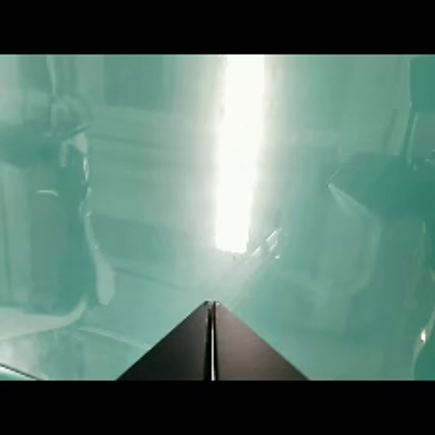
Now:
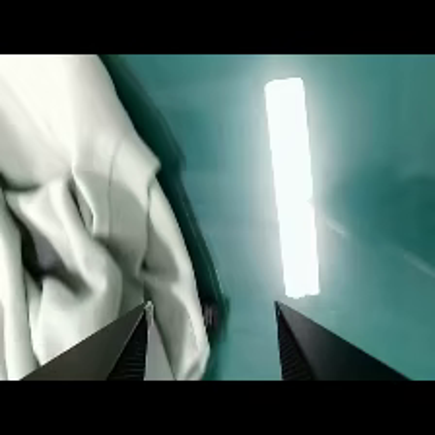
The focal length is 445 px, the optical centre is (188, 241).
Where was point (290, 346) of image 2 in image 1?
on the gripper
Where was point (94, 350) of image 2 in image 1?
on the gripper
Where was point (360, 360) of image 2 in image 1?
on the gripper
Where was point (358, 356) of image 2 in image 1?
on the gripper
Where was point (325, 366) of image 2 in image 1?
on the gripper
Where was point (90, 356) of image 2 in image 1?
on the gripper
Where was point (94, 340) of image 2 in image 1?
on the gripper
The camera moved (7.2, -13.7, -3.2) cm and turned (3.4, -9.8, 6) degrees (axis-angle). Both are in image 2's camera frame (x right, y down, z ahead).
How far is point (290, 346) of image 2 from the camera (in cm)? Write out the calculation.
In image 1: it moves with the camera, so can't triangulate
Depth ≈ 14.3 cm
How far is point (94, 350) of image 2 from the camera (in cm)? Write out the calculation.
In image 1: it moves with the camera, so can't triangulate
Depth ≈ 12.4 cm
